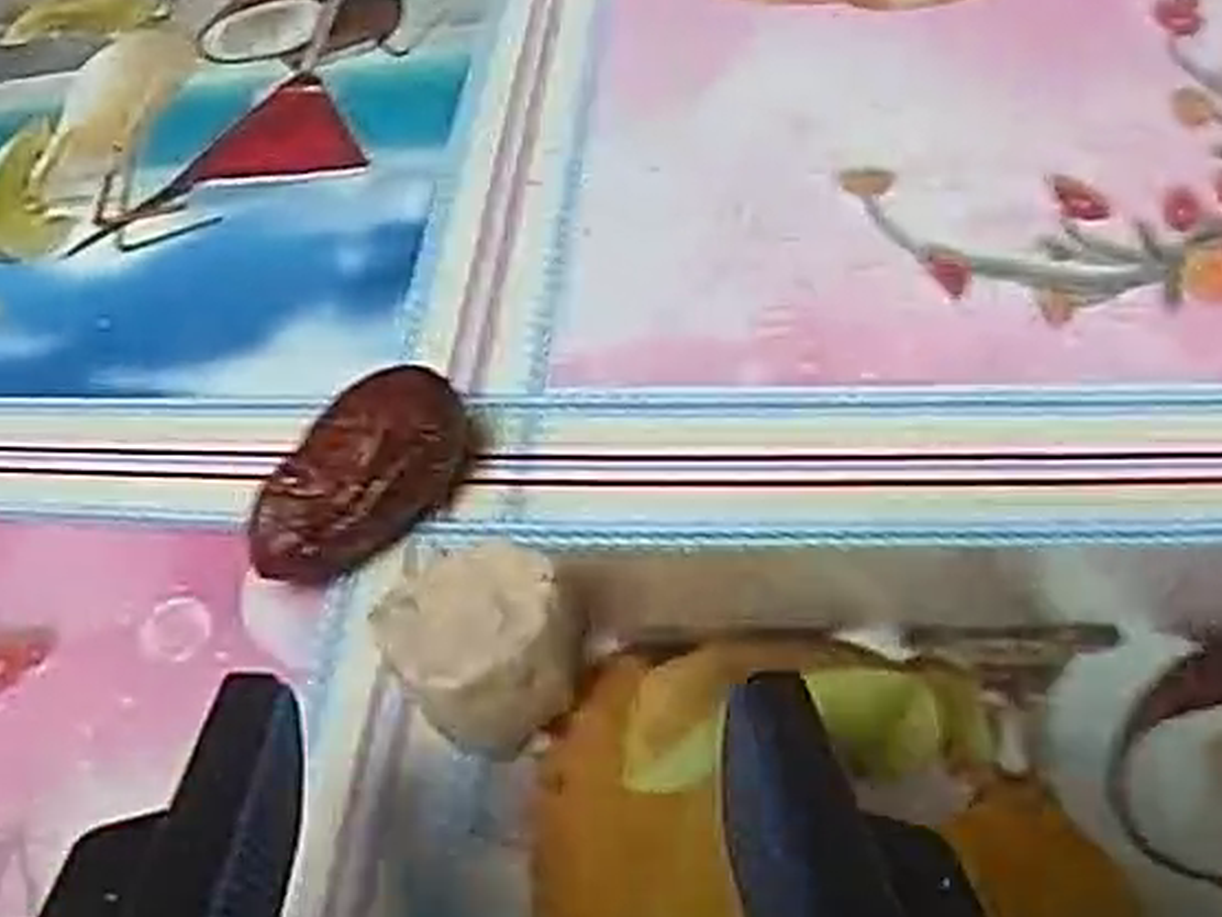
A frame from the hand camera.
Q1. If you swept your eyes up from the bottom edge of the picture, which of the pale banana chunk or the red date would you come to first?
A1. The pale banana chunk

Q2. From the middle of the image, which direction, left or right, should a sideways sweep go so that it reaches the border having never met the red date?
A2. Right

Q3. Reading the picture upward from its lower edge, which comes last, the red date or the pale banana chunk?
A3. The red date

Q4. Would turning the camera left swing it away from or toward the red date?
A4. Toward

